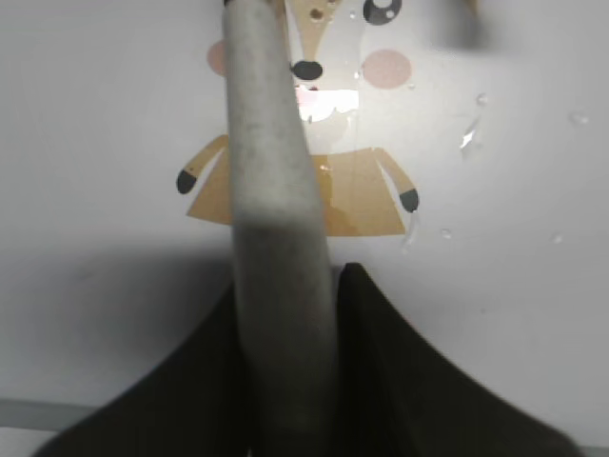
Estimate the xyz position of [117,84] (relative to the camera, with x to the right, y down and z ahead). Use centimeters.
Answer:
(-5.3, -3.6, 13.2)

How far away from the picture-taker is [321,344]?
0.282 feet

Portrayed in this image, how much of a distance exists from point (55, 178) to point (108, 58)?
0.122 ft

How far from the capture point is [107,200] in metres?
0.14

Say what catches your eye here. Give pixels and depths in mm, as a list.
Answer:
- grey knife handle (277,190): 92 mm

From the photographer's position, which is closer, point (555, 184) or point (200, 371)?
point (200, 371)

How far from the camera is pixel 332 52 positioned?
129mm

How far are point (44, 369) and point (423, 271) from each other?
115 millimetres

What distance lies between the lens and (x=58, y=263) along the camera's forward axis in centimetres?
13.7

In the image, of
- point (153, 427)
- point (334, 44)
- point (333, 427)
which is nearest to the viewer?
point (153, 427)

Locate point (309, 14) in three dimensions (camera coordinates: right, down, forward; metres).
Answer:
(0.001, -0.054, 0.128)

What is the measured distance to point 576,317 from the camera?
0.433 ft

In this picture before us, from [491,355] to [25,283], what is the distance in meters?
0.14

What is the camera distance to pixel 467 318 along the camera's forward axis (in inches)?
5.24

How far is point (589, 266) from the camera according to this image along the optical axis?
0.429 ft

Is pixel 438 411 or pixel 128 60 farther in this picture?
pixel 128 60

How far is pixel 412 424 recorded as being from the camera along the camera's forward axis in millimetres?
61

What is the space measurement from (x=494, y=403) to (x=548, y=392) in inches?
3.28
